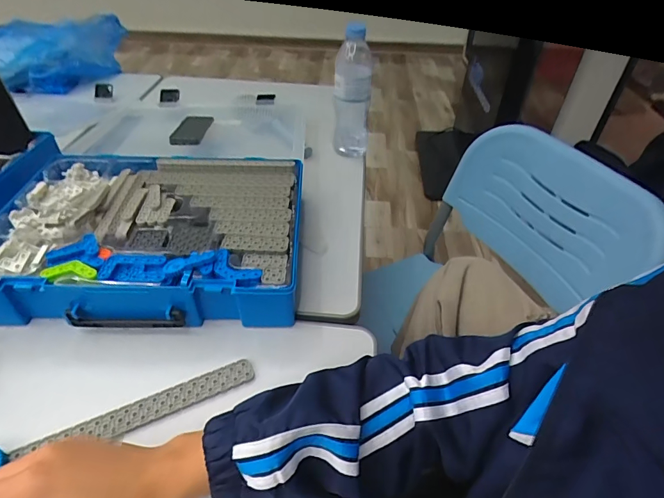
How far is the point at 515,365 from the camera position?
1.013ft

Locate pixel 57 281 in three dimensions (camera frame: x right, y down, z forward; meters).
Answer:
(-0.281, 0.034, 0.418)

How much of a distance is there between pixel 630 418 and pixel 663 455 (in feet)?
0.061

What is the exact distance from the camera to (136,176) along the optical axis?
575mm

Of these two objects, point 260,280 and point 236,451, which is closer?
point 236,451

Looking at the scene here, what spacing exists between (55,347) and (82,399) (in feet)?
0.221

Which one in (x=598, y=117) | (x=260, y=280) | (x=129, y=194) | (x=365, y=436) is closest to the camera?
(x=365, y=436)

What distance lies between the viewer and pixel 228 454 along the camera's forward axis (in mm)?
293

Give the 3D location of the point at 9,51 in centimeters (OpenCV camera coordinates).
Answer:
(-70.1, -42.9, 88.8)

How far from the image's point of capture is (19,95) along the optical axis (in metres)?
0.881

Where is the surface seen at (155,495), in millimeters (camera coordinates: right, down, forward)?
(-121, 169, 281)

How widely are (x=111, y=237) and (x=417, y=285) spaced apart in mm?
631

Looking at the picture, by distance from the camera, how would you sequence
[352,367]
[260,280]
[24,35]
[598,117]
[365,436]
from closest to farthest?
1. [365,436]
2. [352,367]
3. [260,280]
4. [24,35]
5. [598,117]

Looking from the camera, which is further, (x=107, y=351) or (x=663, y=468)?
(x=107, y=351)

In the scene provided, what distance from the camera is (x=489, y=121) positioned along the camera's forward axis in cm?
148.5

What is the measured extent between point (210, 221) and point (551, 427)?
16.34 inches

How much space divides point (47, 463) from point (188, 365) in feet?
0.584

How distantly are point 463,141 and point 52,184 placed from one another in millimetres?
1703

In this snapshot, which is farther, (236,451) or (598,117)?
(598,117)

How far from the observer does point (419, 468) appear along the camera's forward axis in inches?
13.66

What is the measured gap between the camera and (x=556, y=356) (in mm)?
280

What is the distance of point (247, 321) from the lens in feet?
1.497

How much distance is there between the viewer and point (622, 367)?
20.9 cm
